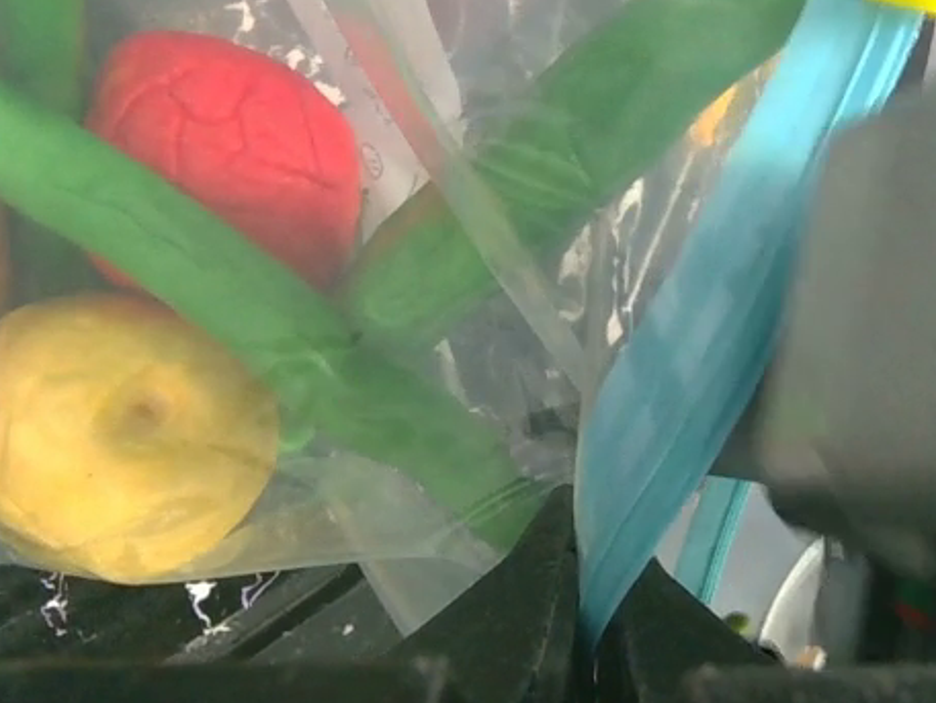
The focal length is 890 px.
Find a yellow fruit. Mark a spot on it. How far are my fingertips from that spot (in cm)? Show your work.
Where the fingertips would meet: pixel (586, 506), depth ≈ 14.9 cm
Yellow fruit: pixel (113, 421), depth ≈ 20.2 cm
Forward = object depth - fingertip depth = 20.2 - 14.9 = 5.3 cm
Right of the fingertips ≈ -10.9 cm
Down from the fingertips ≈ -1.3 cm
Distance = sqrt(forward^2 + right^2 + down^2) = sqrt(5.3^2 + (-10.9)^2 + (-1.3)^2) = 12.2 cm
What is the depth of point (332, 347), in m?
0.198
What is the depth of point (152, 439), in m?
0.206
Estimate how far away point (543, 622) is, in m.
0.089
